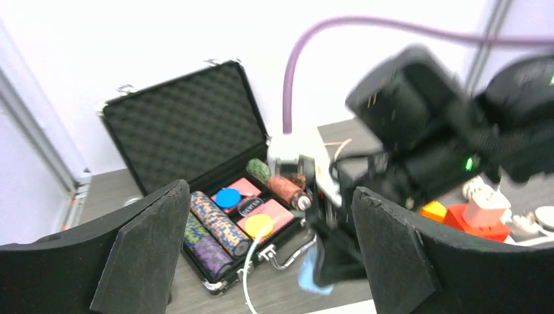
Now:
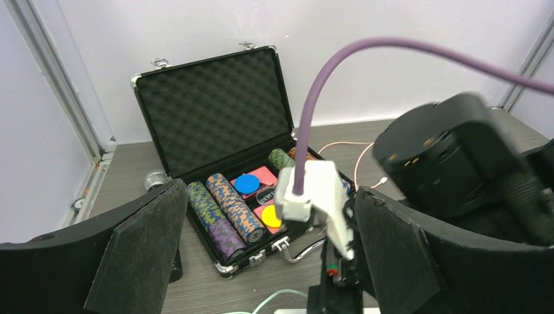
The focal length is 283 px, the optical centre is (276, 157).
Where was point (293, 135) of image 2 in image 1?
[268, 143]
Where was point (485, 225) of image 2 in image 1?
moved
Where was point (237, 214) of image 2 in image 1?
[220, 229]
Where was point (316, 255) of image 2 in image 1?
[304, 259]
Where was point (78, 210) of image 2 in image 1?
hidden
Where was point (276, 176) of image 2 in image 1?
[256, 186]
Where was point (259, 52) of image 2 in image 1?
[223, 67]
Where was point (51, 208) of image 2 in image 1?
hidden
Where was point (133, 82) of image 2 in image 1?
[99, 111]
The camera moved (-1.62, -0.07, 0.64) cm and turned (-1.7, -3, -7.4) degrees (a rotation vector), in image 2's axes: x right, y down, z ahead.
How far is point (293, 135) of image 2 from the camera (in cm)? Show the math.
Match in image 1: (268, 143)
Lens distortion: small
Corrected for the turn = (268, 143) rotated by (1.7, 3, 7.4) degrees = (285, 135)
Shift in x = 285 - 293 = -8 px, too small to triangulate
Depth ≈ 66.3 cm
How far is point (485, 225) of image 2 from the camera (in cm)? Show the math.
Match in image 1: it moved, so can't triangulate
Depth ≈ 17.0 cm
